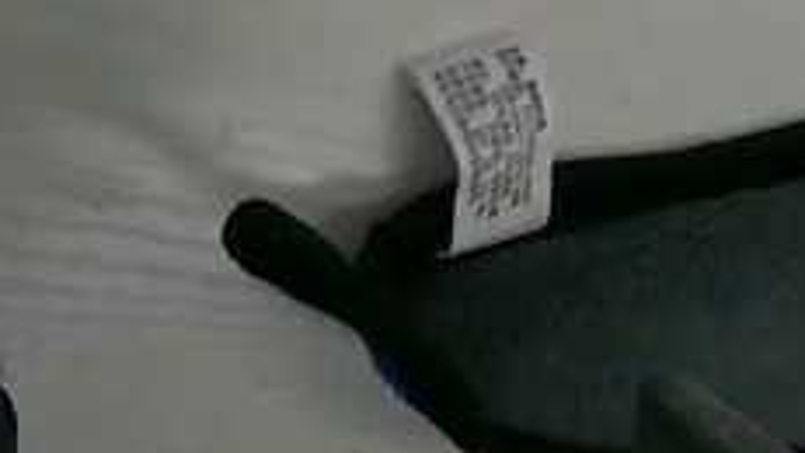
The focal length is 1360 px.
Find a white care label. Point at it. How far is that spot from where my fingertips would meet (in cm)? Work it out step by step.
Where the fingertips would meet: at (327, 396), depth ~ 14.8 cm
White care label: at (486, 92), depth ~ 21.8 cm
Ahead = object depth - fingertip depth = 21.8 - 14.8 = 7.0 cm
Right of the fingertips ~ 2.2 cm
Down from the fingertips ~ -3.7 cm
Distance = sqrt(ahead**2 + right**2 + down**2) = sqrt(7.0**2 + 2.2**2 + (-3.7)**2) = 8.2 cm
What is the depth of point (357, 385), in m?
0.22
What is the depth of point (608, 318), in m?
0.22
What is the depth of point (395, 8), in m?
0.21
